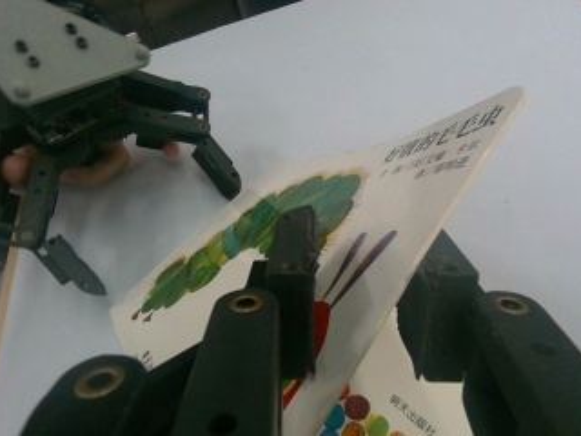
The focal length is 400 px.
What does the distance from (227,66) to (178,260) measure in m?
0.23

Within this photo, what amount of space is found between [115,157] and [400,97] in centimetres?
22.1

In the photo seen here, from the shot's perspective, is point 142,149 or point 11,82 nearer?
point 11,82

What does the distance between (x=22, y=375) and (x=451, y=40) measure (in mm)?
393

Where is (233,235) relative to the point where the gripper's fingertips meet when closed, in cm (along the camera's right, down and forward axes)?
(-4.8, 0.3, 11.2)

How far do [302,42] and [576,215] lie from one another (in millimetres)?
287

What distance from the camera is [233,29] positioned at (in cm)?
43.4

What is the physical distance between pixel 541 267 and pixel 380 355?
0.320ft

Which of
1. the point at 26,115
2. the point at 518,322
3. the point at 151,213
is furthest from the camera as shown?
the point at 151,213

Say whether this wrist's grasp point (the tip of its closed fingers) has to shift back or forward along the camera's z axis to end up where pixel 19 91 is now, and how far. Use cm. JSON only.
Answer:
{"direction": "forward", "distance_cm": 6.4}

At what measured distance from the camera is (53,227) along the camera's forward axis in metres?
0.29

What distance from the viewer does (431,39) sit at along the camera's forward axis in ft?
1.14

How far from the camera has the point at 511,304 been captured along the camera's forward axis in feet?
0.22

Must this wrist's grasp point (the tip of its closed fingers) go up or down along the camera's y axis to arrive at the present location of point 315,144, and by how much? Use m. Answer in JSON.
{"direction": "up", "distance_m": 0.060}

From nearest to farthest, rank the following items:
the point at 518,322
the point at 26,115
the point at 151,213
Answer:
the point at 518,322
the point at 26,115
the point at 151,213

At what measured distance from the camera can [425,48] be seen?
1.116ft

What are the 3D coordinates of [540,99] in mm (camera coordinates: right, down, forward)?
(181, -86, 272)

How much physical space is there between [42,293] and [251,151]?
0.16 meters

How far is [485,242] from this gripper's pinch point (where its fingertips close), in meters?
0.14

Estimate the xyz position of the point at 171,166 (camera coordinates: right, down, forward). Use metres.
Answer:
(-0.090, -0.039, 0.308)

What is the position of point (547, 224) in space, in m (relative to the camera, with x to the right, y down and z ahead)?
(0.144, 0.004, 0.210)

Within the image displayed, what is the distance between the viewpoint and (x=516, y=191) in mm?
228

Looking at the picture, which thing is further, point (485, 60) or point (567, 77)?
point (485, 60)

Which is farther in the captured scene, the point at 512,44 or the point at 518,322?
the point at 512,44

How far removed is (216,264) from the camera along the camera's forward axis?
0.680 feet

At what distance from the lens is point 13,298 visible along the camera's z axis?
259 mm

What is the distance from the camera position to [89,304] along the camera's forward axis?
24.3 cm
